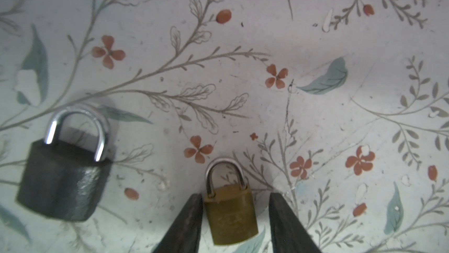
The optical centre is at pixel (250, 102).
Give the position of the silver shackle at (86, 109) in the camera frame (x forward, y right, z down), in cm.
Answer:
8.6, -7.3, 0.3
